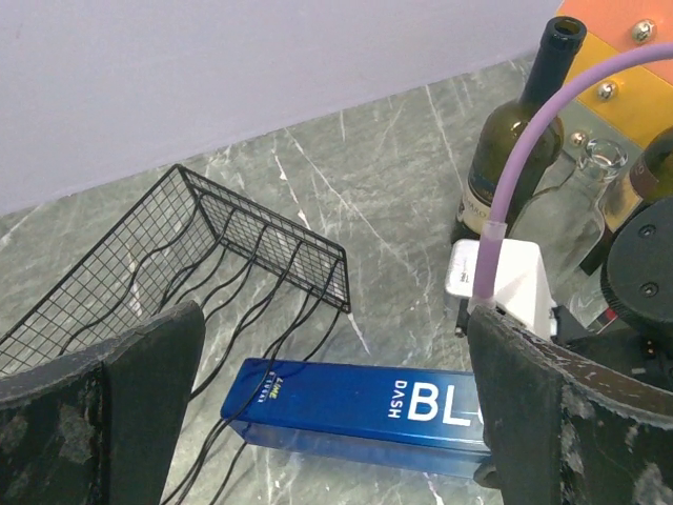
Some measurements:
Q: Please give distance of the point at 166,100 from the point at 184,377.
A. 88 cm
B. 54 cm
A: B
Q: how far is the point at 107,185 from the point at 504,363 in real life
A. 65 cm
B. 39 cm
C. 111 cm
A: A
Q: Distance of the point at 320,60 from the lens?
A. 22 cm
B. 63 cm
C. 13 cm
D. 37 cm
A: B
Q: Checking: how far is the point at 446,105 from my camera right now?
A. 213 cm
B. 71 cm
C. 123 cm
A: B
Q: Checking: how far is the point at 446,105 from the point at 121,154?
A. 508 cm
B. 232 cm
C. 106 cm
D. 48 cm
A: D
Q: Who is nearer to the camera, the point at 504,363 or the point at 121,154?
A. the point at 504,363
B. the point at 121,154
A: A
